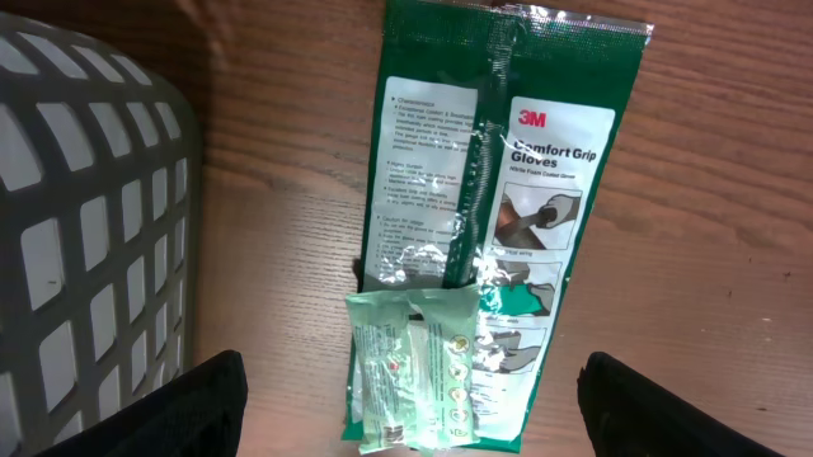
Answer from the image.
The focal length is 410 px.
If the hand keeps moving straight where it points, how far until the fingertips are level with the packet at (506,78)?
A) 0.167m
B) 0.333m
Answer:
A
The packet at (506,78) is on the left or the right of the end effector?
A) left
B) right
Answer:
B
